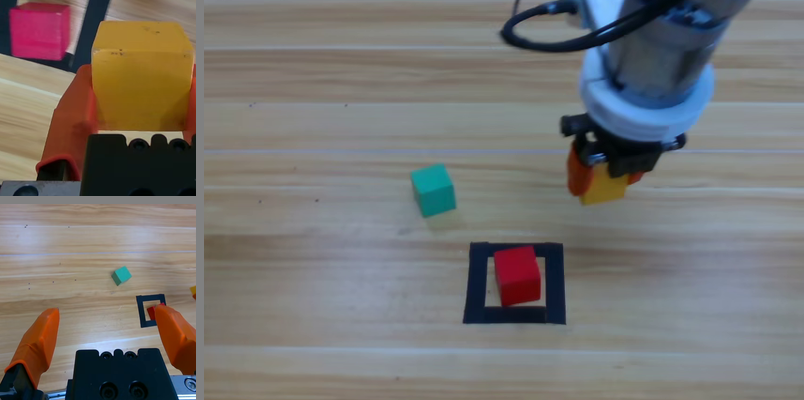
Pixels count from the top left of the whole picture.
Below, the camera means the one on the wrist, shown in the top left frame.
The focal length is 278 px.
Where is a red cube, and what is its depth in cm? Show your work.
Pixel: (40, 30)
Edge pixels: (10, 31), (71, 31)
Apparent size = 71 - 10 = 61 px
Actual size ≈ 5.3 cm
Depth = focal length × actual size / apparent size = 278 × 5.3 / 61 = 24.2 cm
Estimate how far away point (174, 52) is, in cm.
11.0
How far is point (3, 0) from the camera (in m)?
0.26
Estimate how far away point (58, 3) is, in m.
0.26
